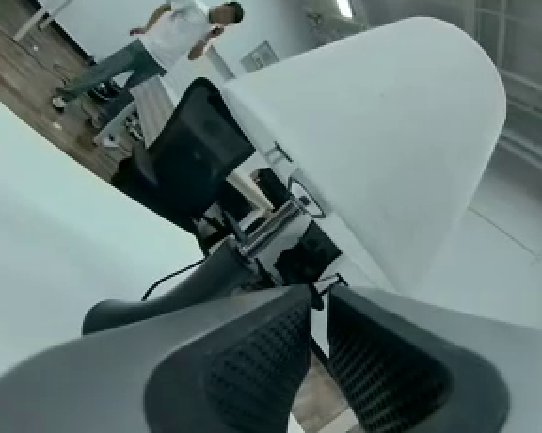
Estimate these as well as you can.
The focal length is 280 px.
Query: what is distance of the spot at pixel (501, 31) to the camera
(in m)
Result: ~1.745 m.
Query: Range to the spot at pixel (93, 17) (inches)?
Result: ~104.9 in.
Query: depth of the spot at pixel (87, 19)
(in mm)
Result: ~2648 mm.
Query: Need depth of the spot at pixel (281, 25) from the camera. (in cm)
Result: ~378.0 cm.
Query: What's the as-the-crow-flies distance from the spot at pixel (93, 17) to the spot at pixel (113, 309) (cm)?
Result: ~396.9 cm.
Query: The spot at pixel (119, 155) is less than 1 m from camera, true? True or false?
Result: False.
